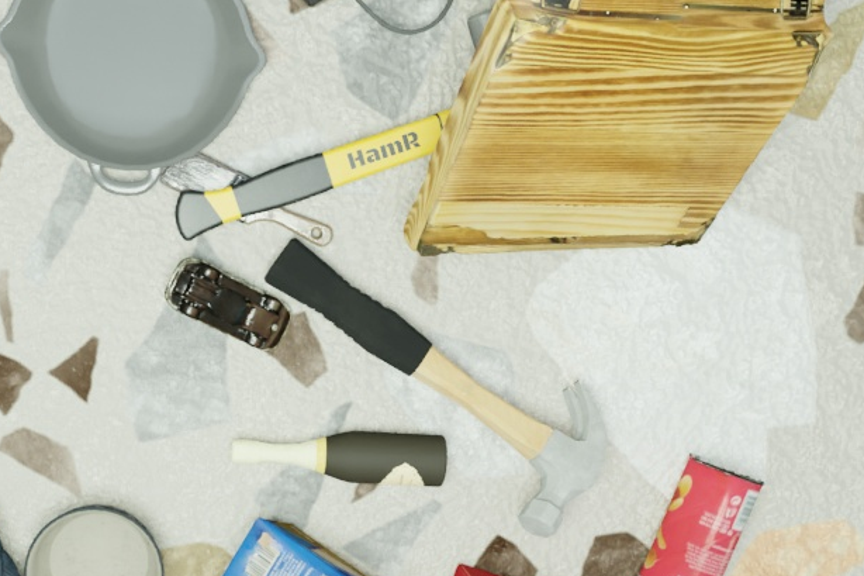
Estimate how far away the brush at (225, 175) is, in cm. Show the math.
Opposite edges: (172, 165), (332, 240)
Physical span across the line of sight ≈ 14.8 cm
Span in pixels = √((332 − 172)² + (240 − 165)²) = 177 px
Focal length ≈ 1290 px
Distance from the camera = focal length × physical span ÷ span in pixels = 1290 × 14.8 ÷ 177 = 107.9 cm
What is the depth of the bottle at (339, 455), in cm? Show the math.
Opposite edges: (231, 452), (448, 461)
Physical span across the line of sight ≈ 18.7 cm
Span in pixels = √((448 − 231)² + (461 − 452)²) = 217 px
Distance from the camera = focal length × physical span ÷ span in pixels = 1290 × 18.7 ÷ 217 = 111.2 cm
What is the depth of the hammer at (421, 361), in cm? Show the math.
Opposite edges: (290, 240), (568, 503)
Physical span across the line of sight ≈ 32.4 cm
Span in pixels = √((568 − 290)² + (503 − 240)²) = 383 px
Distance from the camera = focal length × physical span ÷ span in pixels = 1290 × 32.4 ÷ 383 = 109.1 cm
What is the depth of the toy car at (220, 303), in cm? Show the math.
Opposite edges: (171, 276), (284, 332)
Physical span across the line of sight ≈ 10.6 cm
Span in pixels = √((284 − 171)² + (332 − 276)²) = 126 px
Distance from the camera = focal length × physical span ÷ span in pixels = 1290 × 10.6 ÷ 126 = 108.5 cm
